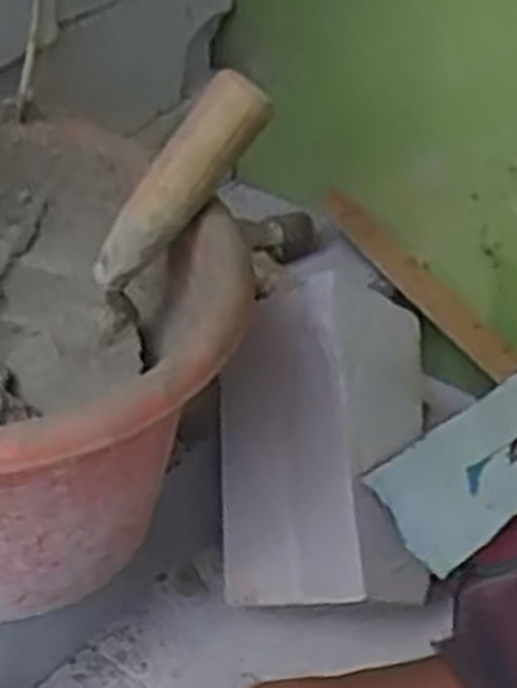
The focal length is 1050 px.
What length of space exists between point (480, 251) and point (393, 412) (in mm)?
220

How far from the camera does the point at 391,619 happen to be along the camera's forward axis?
713 mm

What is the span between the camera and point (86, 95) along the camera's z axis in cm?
80.3

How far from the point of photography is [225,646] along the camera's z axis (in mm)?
701

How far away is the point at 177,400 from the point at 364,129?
0.424 meters

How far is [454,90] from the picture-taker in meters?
0.807

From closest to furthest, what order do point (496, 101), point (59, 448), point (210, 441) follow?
1. point (59, 448)
2. point (210, 441)
3. point (496, 101)

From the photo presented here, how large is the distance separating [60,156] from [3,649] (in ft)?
1.034

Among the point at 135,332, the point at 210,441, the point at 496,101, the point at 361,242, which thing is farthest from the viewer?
the point at 361,242

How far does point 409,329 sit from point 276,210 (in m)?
0.200

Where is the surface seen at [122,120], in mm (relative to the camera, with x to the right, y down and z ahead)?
(-107, -171, 843)

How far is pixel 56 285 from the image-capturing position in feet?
2.154

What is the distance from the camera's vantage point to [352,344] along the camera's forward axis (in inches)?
26.18

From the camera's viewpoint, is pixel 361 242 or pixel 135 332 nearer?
pixel 135 332

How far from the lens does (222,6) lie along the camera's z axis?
88.5 centimetres

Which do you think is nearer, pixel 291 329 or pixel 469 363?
pixel 291 329

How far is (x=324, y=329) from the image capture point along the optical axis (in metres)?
0.657

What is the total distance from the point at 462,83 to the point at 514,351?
0.208 metres

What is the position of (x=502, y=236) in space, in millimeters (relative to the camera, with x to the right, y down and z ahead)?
(186, -80, 841)

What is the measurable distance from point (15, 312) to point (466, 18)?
375 millimetres

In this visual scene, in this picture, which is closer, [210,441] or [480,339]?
[210,441]

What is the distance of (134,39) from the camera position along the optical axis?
2.666 feet

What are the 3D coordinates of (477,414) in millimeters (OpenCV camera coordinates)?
(154, 51, 758)
